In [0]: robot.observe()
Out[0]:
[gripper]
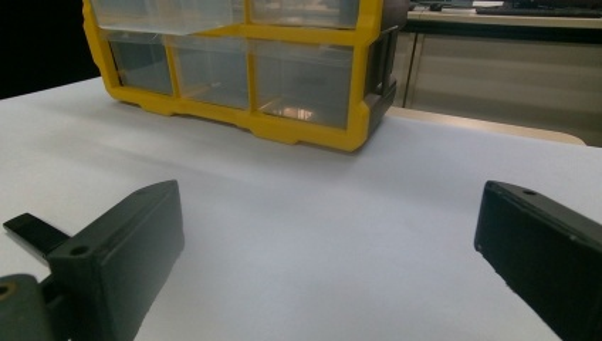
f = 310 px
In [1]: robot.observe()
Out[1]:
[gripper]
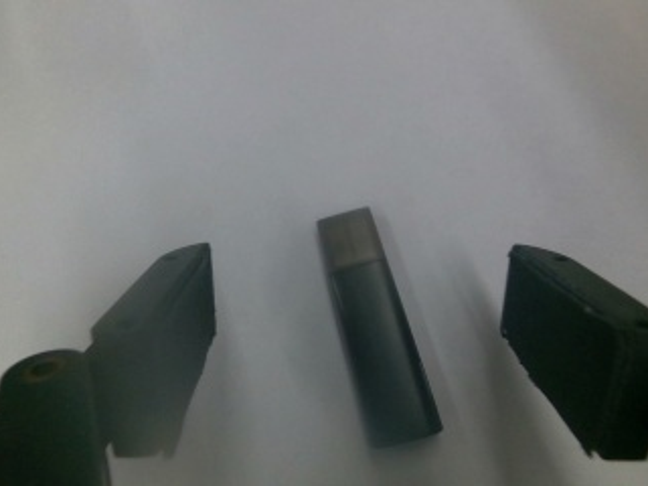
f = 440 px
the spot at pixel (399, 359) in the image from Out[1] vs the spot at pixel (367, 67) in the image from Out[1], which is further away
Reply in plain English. That's the spot at pixel (367, 67) in the image from Out[1].
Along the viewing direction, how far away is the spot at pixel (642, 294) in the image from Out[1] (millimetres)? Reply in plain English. It's roughly 117 mm from the lens.
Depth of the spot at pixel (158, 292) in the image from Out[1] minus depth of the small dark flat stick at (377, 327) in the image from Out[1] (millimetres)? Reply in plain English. Something like -41 mm.
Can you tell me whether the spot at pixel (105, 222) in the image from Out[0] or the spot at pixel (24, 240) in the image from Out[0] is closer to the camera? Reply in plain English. The spot at pixel (105, 222) in the image from Out[0] is closest.
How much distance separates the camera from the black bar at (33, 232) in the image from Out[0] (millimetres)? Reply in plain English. I'd estimate 209 mm.
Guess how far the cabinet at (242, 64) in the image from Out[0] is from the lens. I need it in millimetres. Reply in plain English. Roughly 342 mm from the viewpoint.
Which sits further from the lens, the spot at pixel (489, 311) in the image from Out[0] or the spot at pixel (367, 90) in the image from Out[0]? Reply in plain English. The spot at pixel (367, 90) in the image from Out[0] lies farther out.
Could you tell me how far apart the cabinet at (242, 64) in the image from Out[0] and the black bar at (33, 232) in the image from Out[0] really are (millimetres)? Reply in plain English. It comes to 239 mm.
